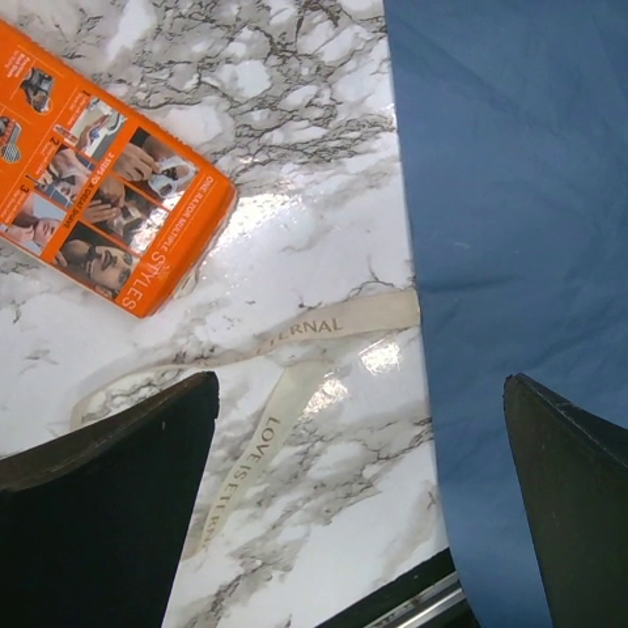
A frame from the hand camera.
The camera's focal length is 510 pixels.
The orange box seen at column 67, row 173 closer than 40 centimetres to the fingertips? -> yes
The beige printed ribbon seen at column 383, row 313 closer than 40 centimetres to the fingertips? -> yes
The blue paper seen at column 599, row 149 closer than 40 centimetres to the fingertips? -> yes
